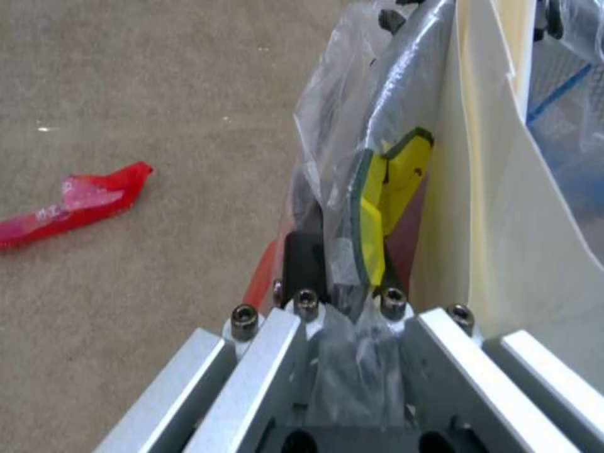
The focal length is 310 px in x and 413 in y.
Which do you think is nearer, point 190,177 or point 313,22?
point 190,177

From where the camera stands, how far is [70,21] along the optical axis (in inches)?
24.81

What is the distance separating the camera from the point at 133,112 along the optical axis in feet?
1.90

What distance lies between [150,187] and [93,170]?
0.301ft

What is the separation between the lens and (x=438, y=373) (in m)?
0.08

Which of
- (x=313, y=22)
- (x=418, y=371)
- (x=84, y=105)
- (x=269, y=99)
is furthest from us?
(x=313, y=22)

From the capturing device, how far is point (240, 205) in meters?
0.56

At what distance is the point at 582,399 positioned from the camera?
68 millimetres

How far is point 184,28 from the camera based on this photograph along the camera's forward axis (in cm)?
72.5

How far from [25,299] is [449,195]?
1.707ft

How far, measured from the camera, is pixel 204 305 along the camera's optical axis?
0.47 meters

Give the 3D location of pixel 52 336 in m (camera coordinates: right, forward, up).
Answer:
(-0.326, 0.399, -0.109)

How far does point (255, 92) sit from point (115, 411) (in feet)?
1.72

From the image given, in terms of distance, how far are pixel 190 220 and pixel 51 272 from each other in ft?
0.64

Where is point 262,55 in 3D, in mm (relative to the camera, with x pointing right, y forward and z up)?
(-96, 762, 319)

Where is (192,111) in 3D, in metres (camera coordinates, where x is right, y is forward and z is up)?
(-0.222, 0.622, 0.174)

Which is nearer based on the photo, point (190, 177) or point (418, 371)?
point (418, 371)

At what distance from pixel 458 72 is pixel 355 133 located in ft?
0.16

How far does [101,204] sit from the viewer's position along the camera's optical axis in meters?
0.47

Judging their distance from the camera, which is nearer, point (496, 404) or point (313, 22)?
point (496, 404)

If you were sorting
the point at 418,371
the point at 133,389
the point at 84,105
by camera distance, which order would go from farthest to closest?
1. the point at 84,105
2. the point at 133,389
3. the point at 418,371

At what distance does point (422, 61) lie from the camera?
134mm

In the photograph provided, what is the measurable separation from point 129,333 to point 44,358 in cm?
9.6
